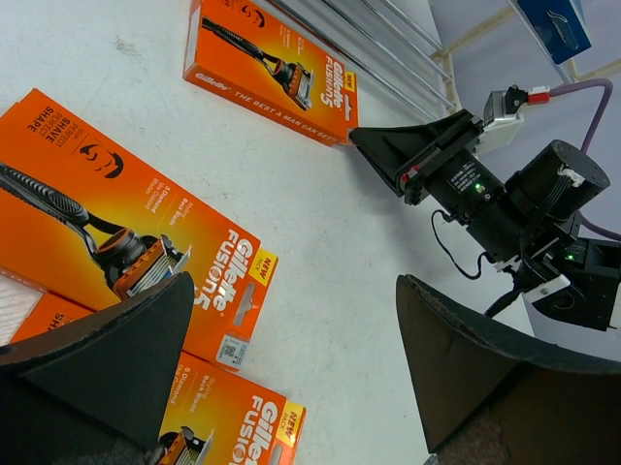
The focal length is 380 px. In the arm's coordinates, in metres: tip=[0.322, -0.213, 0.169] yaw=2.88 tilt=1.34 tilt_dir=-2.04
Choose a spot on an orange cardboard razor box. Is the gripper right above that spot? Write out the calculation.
Orange cardboard razor box: at (246, 57)
Going straight down, the gripper lands at: (153, 323)
Offset right in the image: about 0.034 m
Offset up in the image: about 0.236 m
Image right, in the arm's axes = (cos(yaw), sin(yaw)) = (cos(2.88), sin(2.88)) = (-0.966, 0.259)
Image up, in the arm's axes = (-sin(yaw), cos(yaw)) = (-0.259, -0.966)
Move = offset right * image right + offset up * image up = 0.034 * (-0.966, 0.259) + 0.236 * (-0.259, -0.966) = (-0.094, -0.219) m
Target = tip + move = (0.322, -0.213) + (-0.094, -0.219) = (0.228, -0.432) m
Length of the move = sqrt((-0.094)^2 + (-0.219)^2) = 0.238 m
Lined up (within 0.02 m)? 0.238 >= 0.02, so no
